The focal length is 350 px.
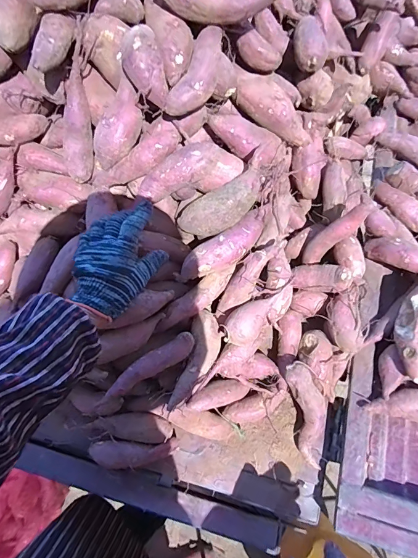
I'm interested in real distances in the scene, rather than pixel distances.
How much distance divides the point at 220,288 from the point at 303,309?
0.159 metres

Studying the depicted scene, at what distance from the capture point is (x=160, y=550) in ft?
3.304

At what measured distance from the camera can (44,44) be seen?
445 millimetres

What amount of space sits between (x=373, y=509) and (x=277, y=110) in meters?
0.595

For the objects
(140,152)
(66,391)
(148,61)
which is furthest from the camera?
(140,152)

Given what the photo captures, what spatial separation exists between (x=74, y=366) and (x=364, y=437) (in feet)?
1.395

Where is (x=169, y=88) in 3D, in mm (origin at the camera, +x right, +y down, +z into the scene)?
(-56, -274, 500)

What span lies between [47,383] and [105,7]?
1.723 ft

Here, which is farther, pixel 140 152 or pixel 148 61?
pixel 140 152

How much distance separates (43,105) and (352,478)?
0.753m

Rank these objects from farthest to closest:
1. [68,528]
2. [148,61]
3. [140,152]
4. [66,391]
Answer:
[68,528] → [140,152] → [148,61] → [66,391]

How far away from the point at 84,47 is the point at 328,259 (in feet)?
1.654

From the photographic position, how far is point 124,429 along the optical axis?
0.548 m

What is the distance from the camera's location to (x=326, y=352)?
0.556 metres

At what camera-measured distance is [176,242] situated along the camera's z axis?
0.569 meters

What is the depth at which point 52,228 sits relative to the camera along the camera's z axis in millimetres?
587

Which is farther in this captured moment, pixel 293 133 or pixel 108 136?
pixel 293 133

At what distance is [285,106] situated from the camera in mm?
546

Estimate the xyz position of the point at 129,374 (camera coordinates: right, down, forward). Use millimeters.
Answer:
(-120, 145, 527)

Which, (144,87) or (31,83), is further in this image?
(31,83)

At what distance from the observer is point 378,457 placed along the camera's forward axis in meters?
0.514

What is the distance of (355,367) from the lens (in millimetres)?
557

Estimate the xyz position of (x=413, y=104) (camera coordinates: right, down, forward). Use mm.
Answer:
(423, -359, 716)
